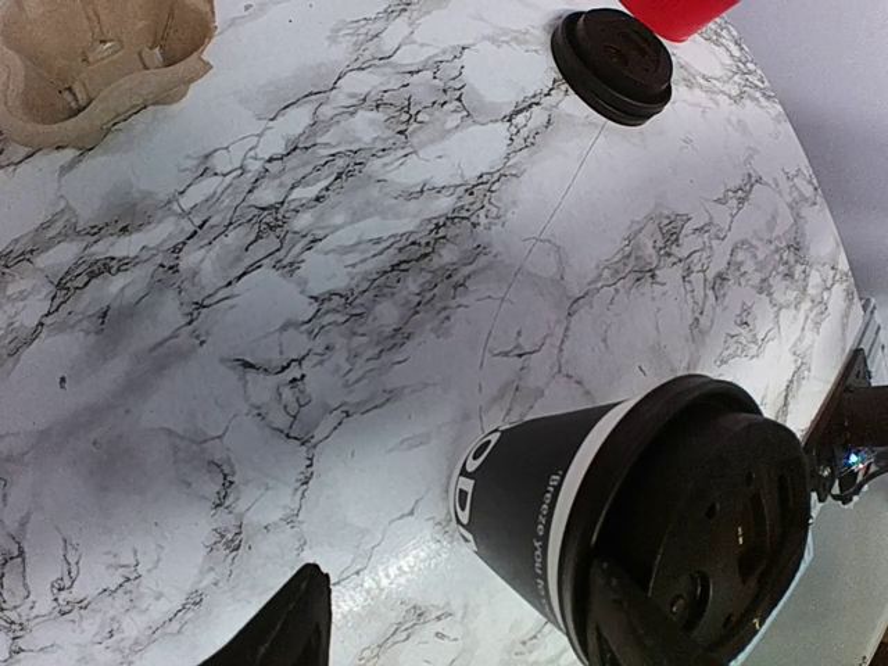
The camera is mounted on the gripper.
### If this photo were cropped to just its right half, would most of the black lid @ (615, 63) survive the crop?
yes

### Which side of centre would the red cup appear on in a copy of this photo wrongly mirrored left-to-right twice, left or right?
right

### If an object at the centre and the black lid were listed from right to left, would the black lid be listed after or before the centre object?
before

### Would moving the gripper left in the camera's view bring it closer to the red cup?
no

